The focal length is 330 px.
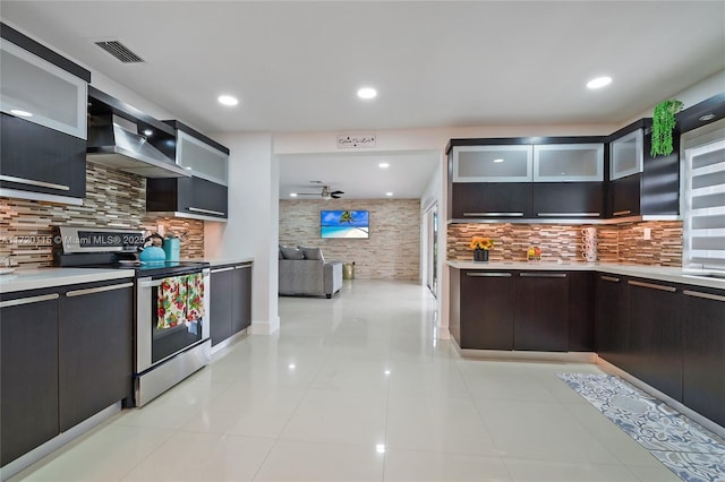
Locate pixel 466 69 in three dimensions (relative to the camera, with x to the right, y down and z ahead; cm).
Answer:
(79, -131, 253)

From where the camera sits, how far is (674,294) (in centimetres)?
221

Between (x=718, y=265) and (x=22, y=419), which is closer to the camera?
(x=22, y=419)

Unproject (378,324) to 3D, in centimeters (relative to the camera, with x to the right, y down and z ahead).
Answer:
(22, 114, 453)

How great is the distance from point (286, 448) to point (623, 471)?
1.71m

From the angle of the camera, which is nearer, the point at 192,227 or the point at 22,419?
the point at 22,419

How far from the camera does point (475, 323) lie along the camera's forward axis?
320 centimetres

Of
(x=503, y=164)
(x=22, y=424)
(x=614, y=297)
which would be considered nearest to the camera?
(x=22, y=424)

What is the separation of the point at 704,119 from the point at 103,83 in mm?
4701

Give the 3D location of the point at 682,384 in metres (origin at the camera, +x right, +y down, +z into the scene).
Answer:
(2.07, 0.93, 2.14)

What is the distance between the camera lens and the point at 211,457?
1.70 m

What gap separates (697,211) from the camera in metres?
2.73

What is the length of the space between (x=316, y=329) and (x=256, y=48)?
3128 mm

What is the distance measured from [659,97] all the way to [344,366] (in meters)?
3.72

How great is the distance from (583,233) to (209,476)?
3.98 meters

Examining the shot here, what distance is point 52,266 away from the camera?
7.54ft

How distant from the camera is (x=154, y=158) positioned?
2.63m

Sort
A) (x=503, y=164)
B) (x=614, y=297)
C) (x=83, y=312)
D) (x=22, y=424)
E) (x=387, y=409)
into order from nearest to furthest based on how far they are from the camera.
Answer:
(x=22, y=424) < (x=83, y=312) < (x=387, y=409) < (x=614, y=297) < (x=503, y=164)

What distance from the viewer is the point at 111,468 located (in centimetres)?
161

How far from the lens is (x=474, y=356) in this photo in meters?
3.27

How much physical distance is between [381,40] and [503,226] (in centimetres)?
248

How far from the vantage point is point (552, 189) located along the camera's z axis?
11.2 feet

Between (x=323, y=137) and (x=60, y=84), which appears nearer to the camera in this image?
(x=60, y=84)
